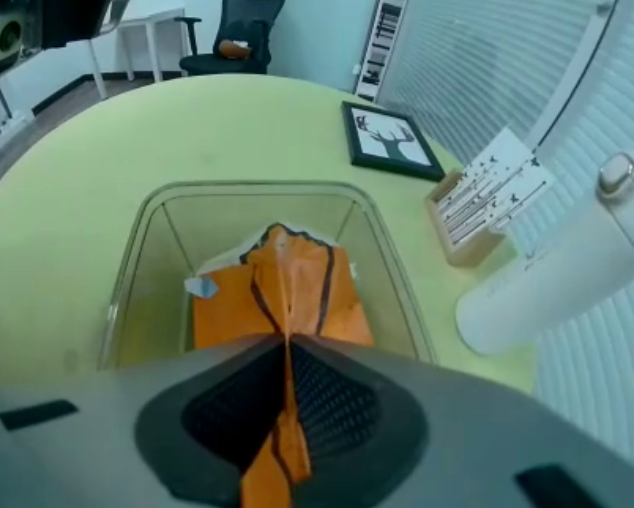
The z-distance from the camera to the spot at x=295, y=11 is 131.0 cm.
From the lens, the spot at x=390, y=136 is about 38.4 cm away.
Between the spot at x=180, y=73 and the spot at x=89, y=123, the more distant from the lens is the spot at x=180, y=73.
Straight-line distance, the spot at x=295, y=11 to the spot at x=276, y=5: 29.8 cm.
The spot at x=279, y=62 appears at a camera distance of 169.2 cm.
